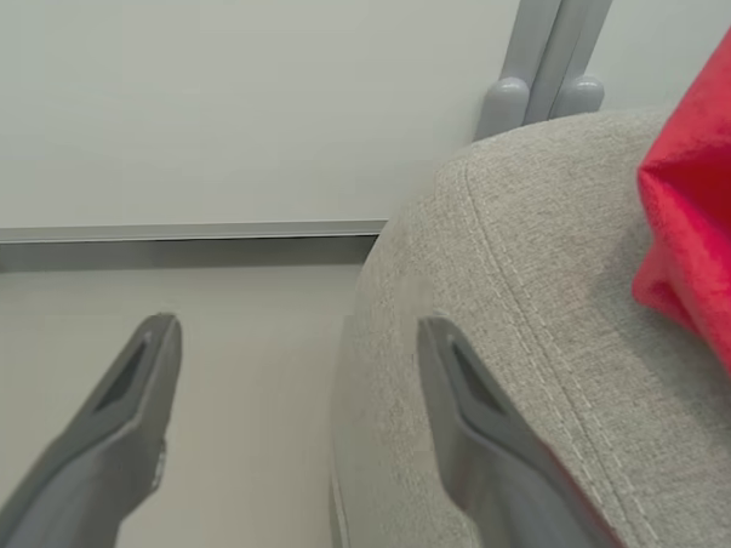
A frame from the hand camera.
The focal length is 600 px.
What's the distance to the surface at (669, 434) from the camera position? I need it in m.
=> approximately 0.169 m
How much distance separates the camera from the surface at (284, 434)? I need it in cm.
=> approximately 52.7 cm
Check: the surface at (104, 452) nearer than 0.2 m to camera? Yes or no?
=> yes
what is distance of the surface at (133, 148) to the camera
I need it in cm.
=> approximately 53.6 cm
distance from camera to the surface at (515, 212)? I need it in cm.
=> approximately 24.5 cm
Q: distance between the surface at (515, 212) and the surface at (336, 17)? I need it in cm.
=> approximately 31.9 cm
